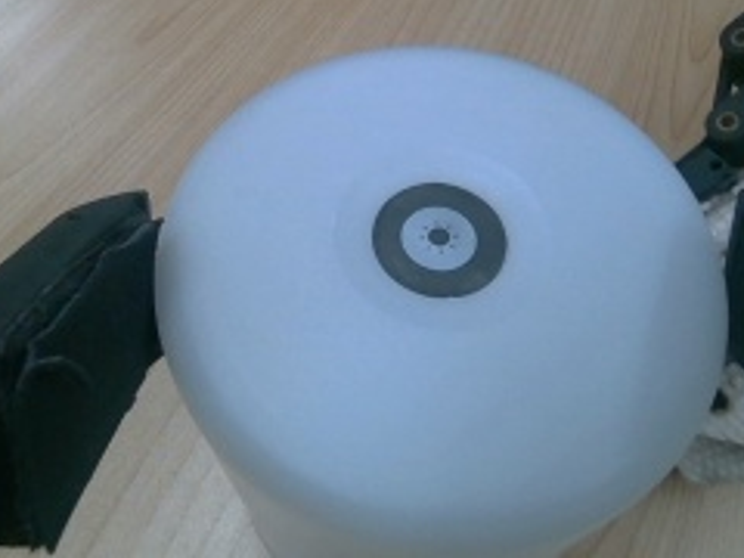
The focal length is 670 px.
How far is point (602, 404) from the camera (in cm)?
7.5
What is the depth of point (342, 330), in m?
0.078
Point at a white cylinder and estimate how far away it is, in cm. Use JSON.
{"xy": [441, 299], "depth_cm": 7.9}
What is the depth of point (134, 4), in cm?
30.6
